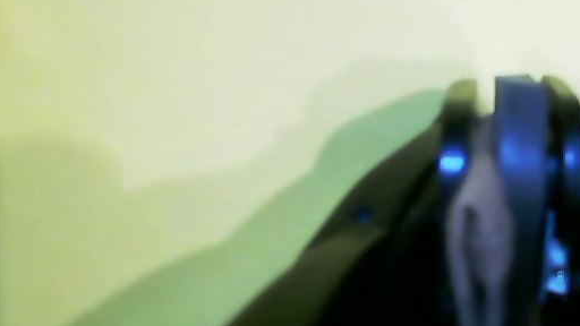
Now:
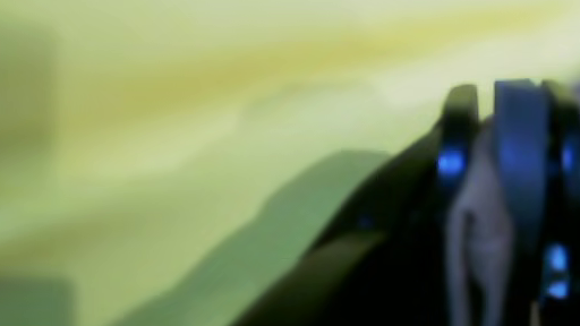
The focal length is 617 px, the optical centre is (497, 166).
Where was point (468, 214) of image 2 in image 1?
moved
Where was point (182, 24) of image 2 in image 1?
out of view
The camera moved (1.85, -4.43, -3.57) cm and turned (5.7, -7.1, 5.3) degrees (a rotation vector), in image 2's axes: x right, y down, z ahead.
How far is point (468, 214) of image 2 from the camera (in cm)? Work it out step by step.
Same point in image 1: it moved, so can't triangulate
Depth by eye ≈ 9.6 cm
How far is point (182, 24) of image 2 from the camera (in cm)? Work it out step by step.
Same point in image 1: out of view, so can't triangulate
Depth by eye ≈ 14.5 cm
